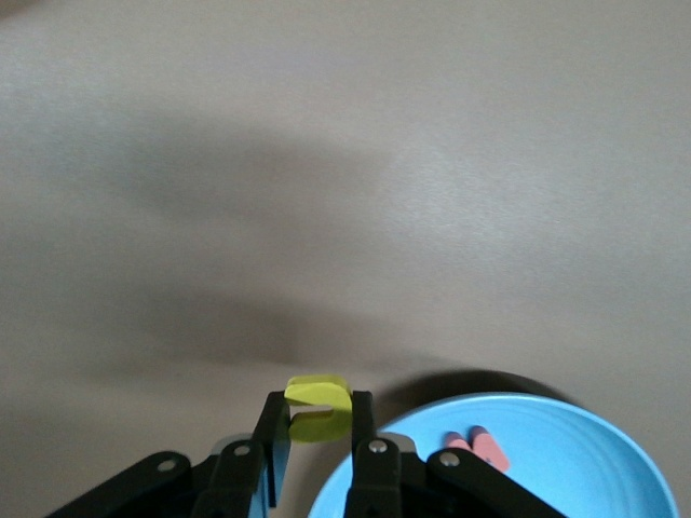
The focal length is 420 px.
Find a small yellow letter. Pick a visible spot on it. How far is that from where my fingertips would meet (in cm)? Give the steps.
Where the fingertips would meet: at (320, 412), depth ~ 16.4 cm
Small yellow letter: at (317, 393), depth ~ 14.6 cm
Ahead = object depth - fingertip depth = 14.6 - 16.4 = -1.8 cm
Right of the fingertips ~ 0.0 cm
Down from the fingertips ~ -1.3 cm
Total distance = sqrt(ahead**2 + right**2 + down**2) = sqrt((-1.8)**2 + 0.0**2 + (-1.3)**2) = 2.2 cm
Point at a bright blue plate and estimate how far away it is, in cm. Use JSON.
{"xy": [540, 459], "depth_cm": 22.9}
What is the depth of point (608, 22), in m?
0.194
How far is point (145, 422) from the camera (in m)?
0.225
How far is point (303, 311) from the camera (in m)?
0.216
